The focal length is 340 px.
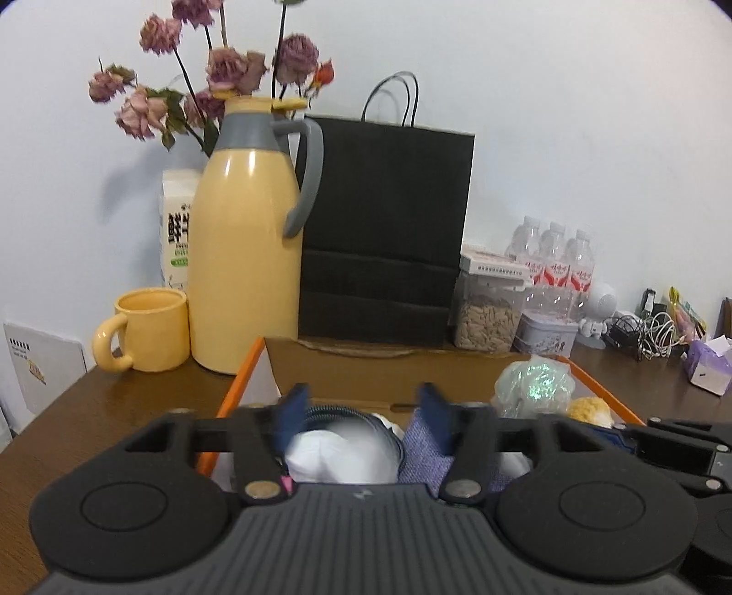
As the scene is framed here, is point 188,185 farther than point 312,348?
Yes

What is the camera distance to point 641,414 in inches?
13.63

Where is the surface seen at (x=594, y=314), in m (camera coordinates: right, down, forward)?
(0.477, 0.018, 0.592)

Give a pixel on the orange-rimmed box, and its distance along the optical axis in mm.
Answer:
(238,389), 223 mm

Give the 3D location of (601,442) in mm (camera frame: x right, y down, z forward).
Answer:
(63, 36, 69)

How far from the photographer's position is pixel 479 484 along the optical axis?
0.06 metres

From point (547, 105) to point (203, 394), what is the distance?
0.74 m

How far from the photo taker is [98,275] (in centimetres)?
59.1

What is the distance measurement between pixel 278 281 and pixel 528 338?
40.4 cm

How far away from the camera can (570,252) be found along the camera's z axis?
586 mm

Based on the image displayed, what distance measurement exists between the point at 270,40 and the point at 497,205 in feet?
1.73

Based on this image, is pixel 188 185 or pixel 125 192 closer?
pixel 188 185

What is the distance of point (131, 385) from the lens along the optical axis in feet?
1.01

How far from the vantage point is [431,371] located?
1.098ft

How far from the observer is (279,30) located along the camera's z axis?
46.3cm

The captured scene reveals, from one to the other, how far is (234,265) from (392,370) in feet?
0.64

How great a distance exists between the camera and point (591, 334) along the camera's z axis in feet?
1.99

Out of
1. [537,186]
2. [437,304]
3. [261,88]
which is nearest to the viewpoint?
[261,88]
